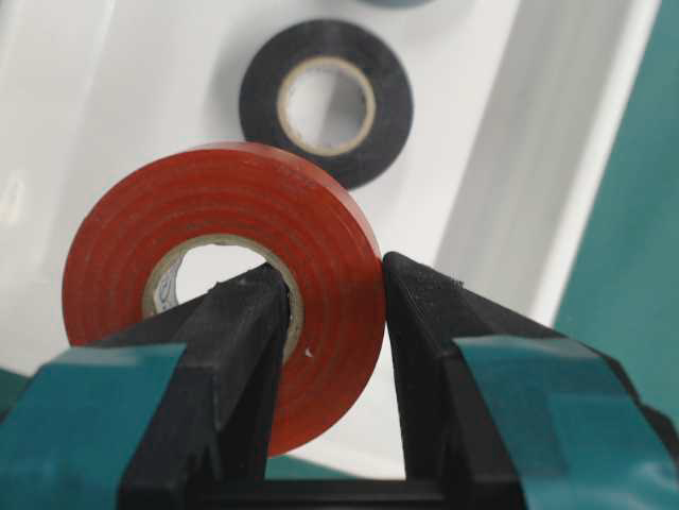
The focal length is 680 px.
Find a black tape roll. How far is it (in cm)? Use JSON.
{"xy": [341, 43], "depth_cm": 25.6}
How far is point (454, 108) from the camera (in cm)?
27.8
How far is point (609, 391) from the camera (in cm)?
7.7
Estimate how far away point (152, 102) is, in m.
0.28
